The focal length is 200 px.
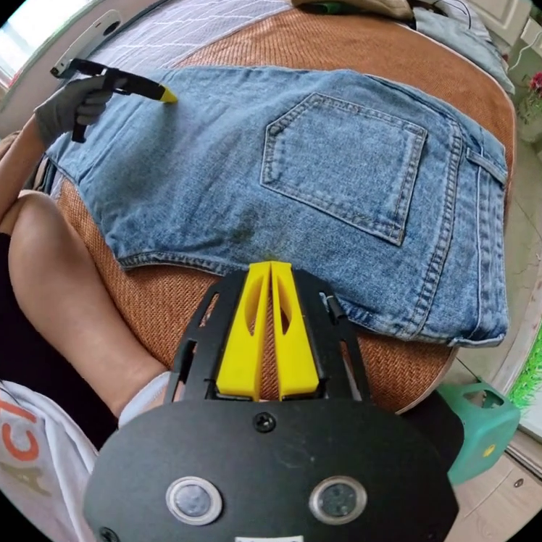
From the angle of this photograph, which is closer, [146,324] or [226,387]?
[226,387]

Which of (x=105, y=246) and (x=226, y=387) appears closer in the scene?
(x=226, y=387)

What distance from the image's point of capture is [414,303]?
15.0 centimetres

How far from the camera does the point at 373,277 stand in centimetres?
16.4

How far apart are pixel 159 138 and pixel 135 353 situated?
294 mm

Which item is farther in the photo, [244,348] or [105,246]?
[105,246]

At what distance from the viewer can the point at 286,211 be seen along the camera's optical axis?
0.19 meters

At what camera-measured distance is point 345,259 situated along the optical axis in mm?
171

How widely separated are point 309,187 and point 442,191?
0.15 meters

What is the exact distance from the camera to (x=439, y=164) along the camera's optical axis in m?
0.17

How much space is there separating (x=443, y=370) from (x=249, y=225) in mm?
261

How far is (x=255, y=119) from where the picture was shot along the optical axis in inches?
8.33

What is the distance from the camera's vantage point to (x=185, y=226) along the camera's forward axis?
204mm

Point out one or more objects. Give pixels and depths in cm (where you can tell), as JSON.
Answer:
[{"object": "brown mat", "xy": [337, 51]}, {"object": "green stool", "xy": [485, 429]}, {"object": "skirt", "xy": [220, 153], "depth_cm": 21.4}]

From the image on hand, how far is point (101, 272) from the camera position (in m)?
0.23

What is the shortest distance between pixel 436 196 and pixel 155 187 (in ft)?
1.06

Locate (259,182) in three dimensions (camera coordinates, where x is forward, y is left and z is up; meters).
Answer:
(0.199, 0.013, 0.091)

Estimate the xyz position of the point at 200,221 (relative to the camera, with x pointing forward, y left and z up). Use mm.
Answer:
(203, 74, 51)
